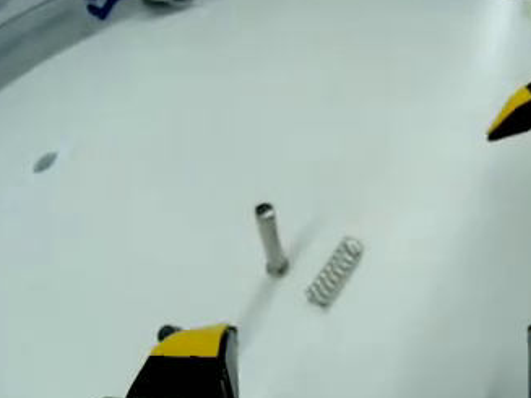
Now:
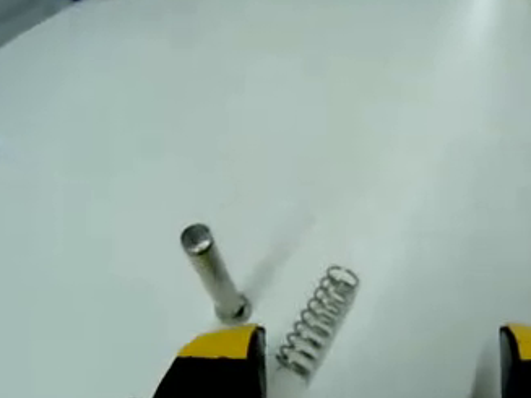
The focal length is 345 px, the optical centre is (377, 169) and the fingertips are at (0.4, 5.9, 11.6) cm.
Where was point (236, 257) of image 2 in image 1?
[279, 234]
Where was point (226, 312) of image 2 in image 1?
[273, 268]
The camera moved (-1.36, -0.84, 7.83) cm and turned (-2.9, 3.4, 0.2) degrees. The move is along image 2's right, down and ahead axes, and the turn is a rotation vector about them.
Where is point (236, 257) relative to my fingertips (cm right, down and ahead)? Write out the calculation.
Same point in image 1: (279, 234)
Lens distortion: noticeable, but triangulation still works here
Corrected for the turn = (279, 234) rotated by (2.9, -3.4, -0.2) degrees = (258, 217)
Disparity in y = 217 - 257 = -40 px
Pixels from centre = 217 - 169 = 48 px
Depth = (focal length · move down - pixels from centre · move ahead) / disparity = (345 · (-0.84) - 48 · 7.83) / (-40) = (-289.8 - 375.84) / (-40) = -665.64 / (-40) = 16.6 cm
Right of the camera ≈ -7.4 cm
Down from the camera ≈ 4.6 cm
Offset = (right, down, depth) - fingertips = (-7.4, 4.6, 16.6) - (0.4, 5.9, 11.6) = (-7.8, -1.3, 5.0) cm
Would closing now pinch that exact spot? no
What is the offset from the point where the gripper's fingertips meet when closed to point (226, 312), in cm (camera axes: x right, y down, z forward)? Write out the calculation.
Same point in image 1: (273, 268)
Lens distortion: too large to triangulate
Depth by eye ≈ 12.8 cm
Right of the camera ≈ -6.4 cm
Down from the camera ≈ 6.1 cm
Offset = (right, down, depth) - fingertips = (-6.4, 6.1, 12.8) - (0.4, 5.9, 11.6) = (-6.8, 0.2, 1.2) cm
Would closing now pinch that exact spot? no
